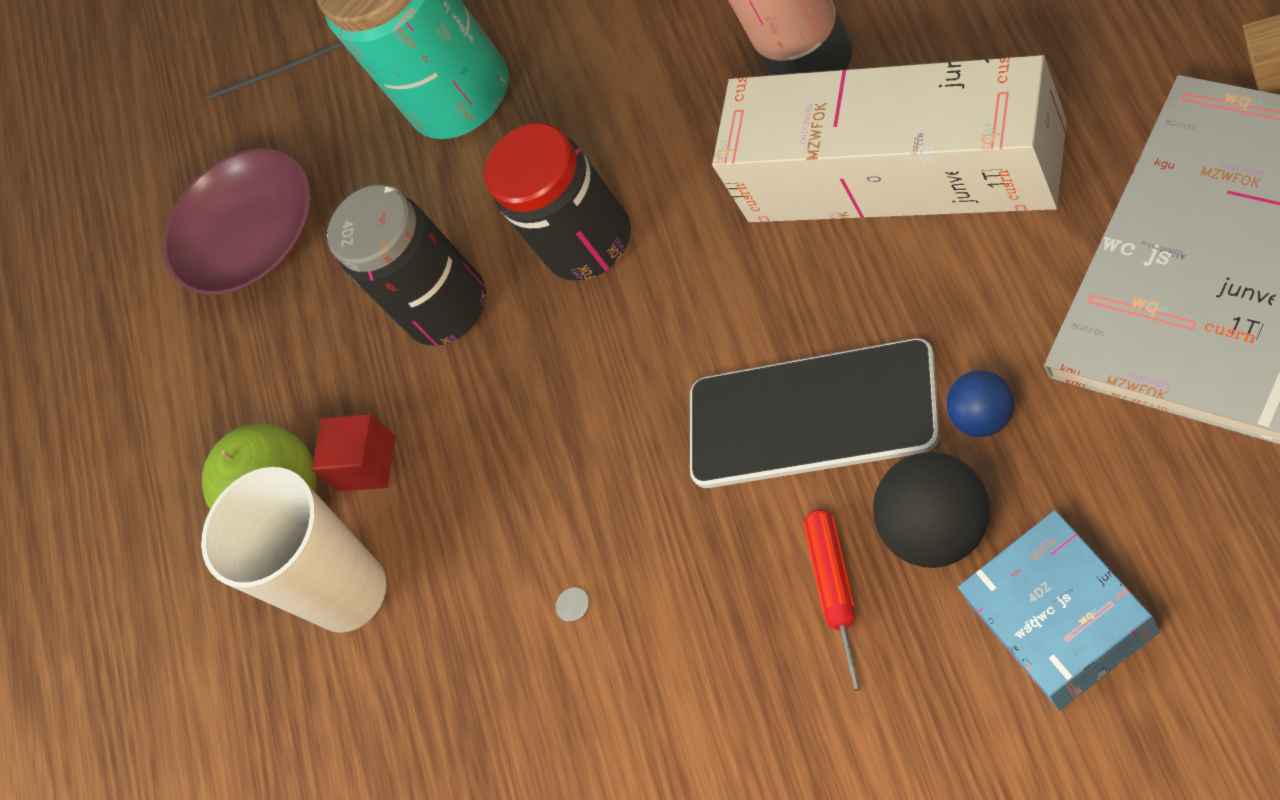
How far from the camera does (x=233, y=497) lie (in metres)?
1.237

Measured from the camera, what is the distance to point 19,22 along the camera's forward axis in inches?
67.06

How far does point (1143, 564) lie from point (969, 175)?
0.871 feet

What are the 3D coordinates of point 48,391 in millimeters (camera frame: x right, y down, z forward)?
(-448, -6, 1492)

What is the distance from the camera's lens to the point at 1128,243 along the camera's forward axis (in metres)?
1.180

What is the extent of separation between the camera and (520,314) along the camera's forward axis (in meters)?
1.354

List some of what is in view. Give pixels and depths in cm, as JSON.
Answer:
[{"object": "bowl", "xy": [236, 221], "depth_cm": 149.1}, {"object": "jar", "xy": [557, 201], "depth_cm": 126.8}]

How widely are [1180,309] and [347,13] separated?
1.917ft

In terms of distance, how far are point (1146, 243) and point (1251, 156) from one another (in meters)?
0.081

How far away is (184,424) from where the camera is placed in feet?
4.677

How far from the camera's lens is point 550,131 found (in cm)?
127.5

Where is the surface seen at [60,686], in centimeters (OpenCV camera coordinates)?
(-40.0, 19.8, 136.2)

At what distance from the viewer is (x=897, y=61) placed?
52.27 inches

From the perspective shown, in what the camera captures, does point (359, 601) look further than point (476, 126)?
No

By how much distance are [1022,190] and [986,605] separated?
0.273 metres

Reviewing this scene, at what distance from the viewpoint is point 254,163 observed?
149.3 cm

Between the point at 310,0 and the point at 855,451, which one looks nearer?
the point at 855,451
